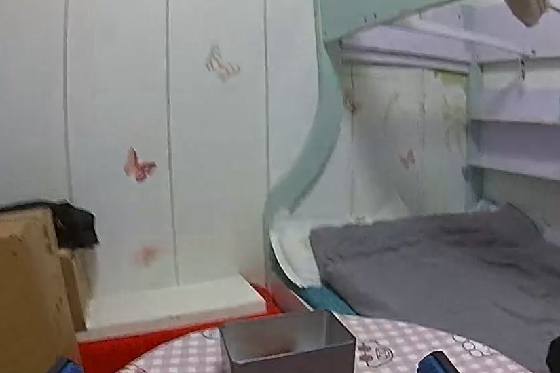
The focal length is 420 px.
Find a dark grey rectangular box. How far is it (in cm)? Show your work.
Pixel: (275, 359)
Edge pixels: (223, 369), (354, 349)
Apparent size = √((354 - 223)² + (369 - 349)²) = 133 px
True size ≈ 14.3 cm
Depth = focal length · true size / apparent size = 420 · 14.3 / 133 = 45.2 cm
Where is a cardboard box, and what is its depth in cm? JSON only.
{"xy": [72, 261], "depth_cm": 123.7}
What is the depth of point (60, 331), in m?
0.979
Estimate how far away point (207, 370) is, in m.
0.514
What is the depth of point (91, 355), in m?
1.264
